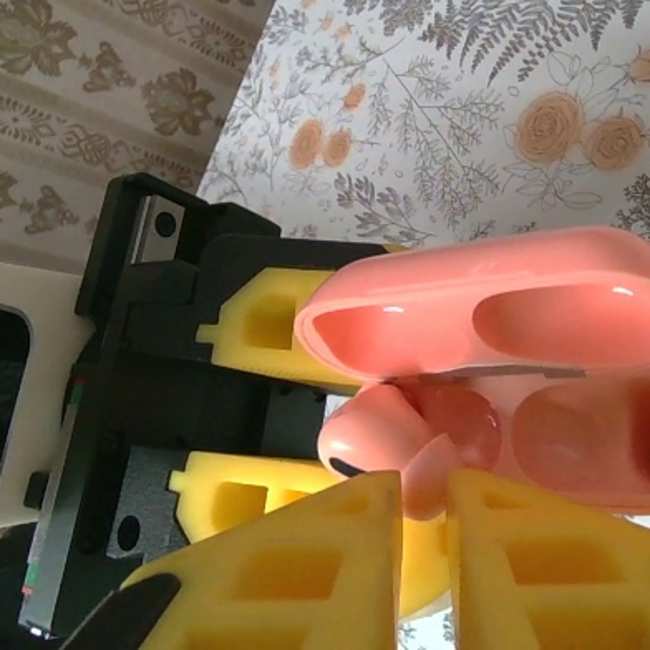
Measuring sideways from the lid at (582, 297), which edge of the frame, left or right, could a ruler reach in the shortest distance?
right
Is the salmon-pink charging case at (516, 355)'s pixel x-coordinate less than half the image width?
no
